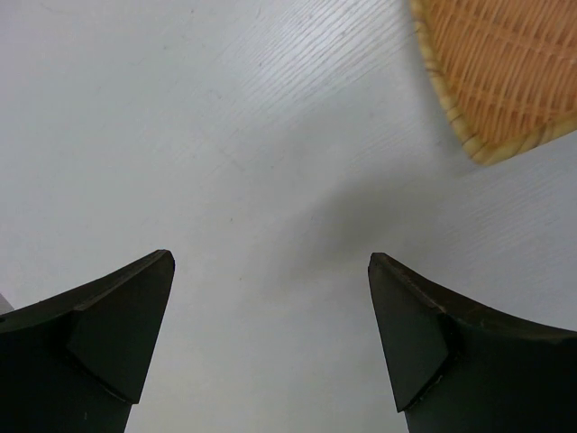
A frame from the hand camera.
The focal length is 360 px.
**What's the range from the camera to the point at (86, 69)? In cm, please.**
31.3 cm.

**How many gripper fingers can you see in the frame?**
Two gripper fingers are visible.

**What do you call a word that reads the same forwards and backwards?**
It's called a palindrome.

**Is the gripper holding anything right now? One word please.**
No

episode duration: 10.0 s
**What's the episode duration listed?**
10.0 s

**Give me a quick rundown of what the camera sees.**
The view looks down on a plain, light grey surface, with two black gripper fingers reaching in from the bottom corners. Part of a woven, tan-orange basket or tray with a lighter rim shows in the upper right. The space between the fingers is empty.

